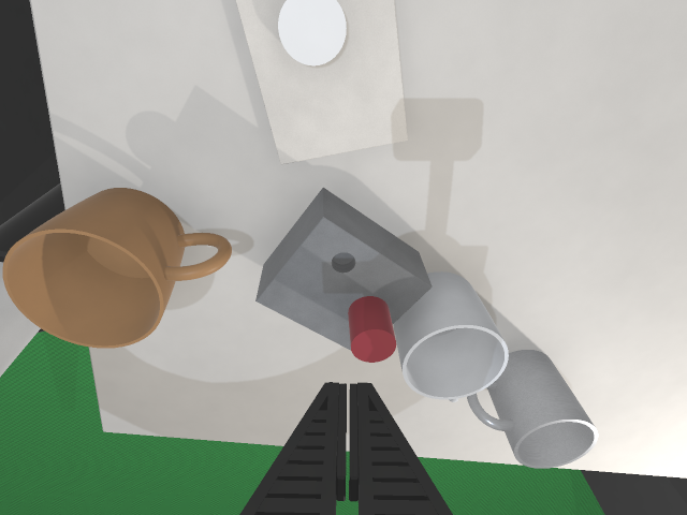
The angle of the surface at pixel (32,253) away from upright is 4 deg.
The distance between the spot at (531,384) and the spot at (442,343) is 9.3 centimetres.
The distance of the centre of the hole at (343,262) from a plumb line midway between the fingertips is 6.4 centimetres.
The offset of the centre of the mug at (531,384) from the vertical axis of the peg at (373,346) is 22.6 centimetres.
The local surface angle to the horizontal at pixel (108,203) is 84 deg.
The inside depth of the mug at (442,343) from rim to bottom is 7.2 centimetres.
